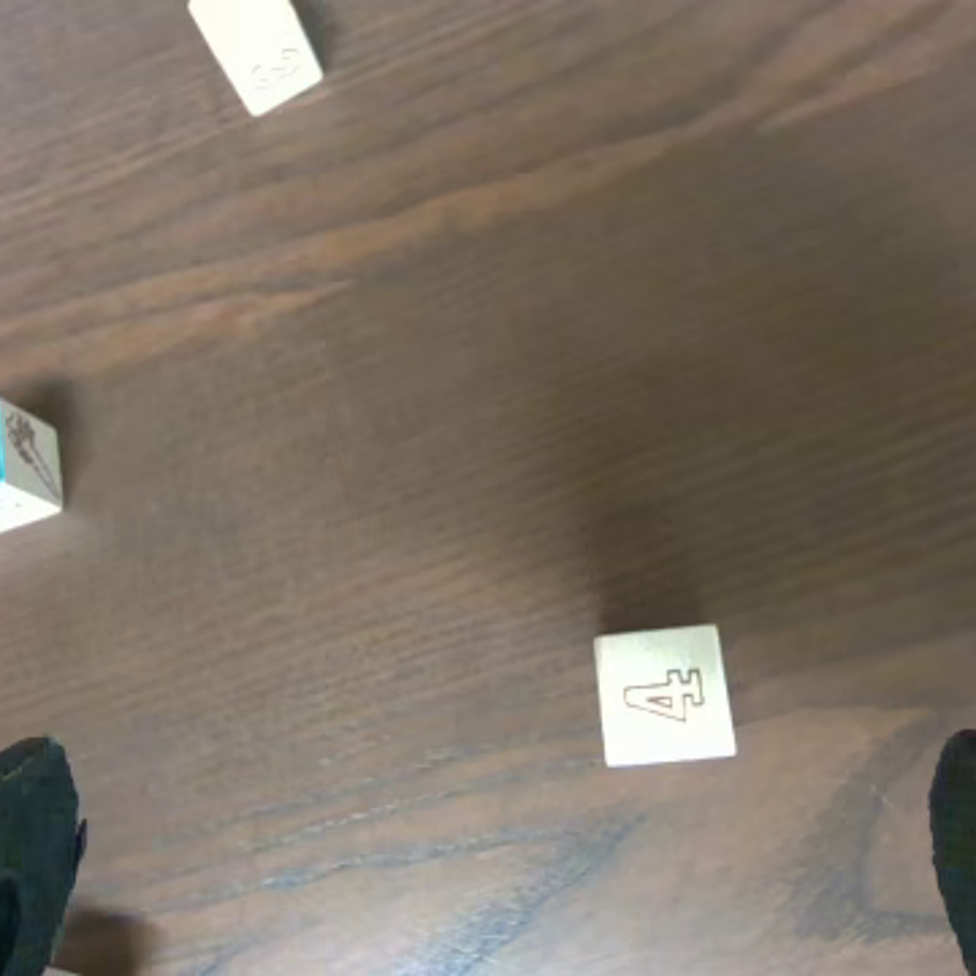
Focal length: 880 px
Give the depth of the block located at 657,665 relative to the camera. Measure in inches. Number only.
8.1
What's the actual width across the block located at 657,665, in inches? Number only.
1.2
